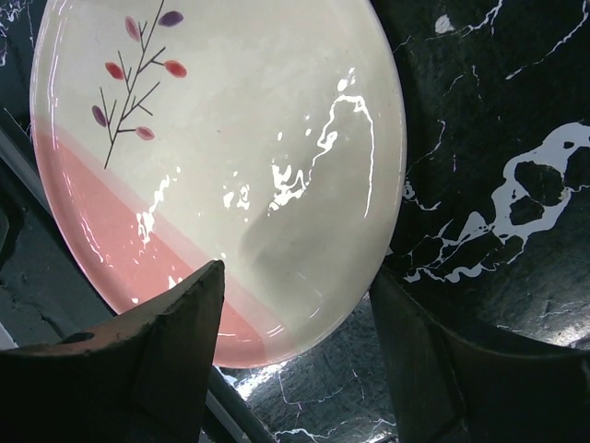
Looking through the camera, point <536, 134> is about twelve centimetres away.
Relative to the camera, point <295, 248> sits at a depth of sixteen centimetres.
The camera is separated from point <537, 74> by eleven centimetres.
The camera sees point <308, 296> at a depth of sixteen centimetres.
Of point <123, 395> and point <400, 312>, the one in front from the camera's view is point <123, 395>.
